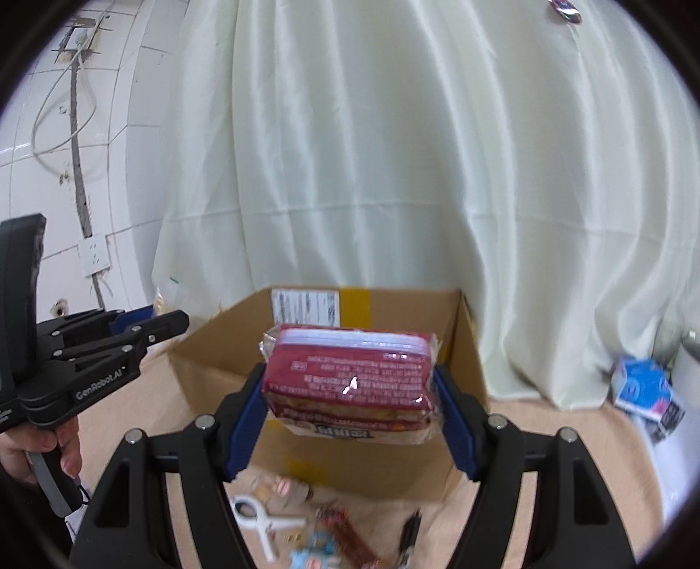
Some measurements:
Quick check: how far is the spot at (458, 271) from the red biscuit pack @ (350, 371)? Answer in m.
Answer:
0.31m
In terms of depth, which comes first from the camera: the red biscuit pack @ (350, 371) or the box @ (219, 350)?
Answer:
the red biscuit pack
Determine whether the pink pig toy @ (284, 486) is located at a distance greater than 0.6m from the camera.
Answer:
no
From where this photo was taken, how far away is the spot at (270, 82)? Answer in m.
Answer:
0.31m
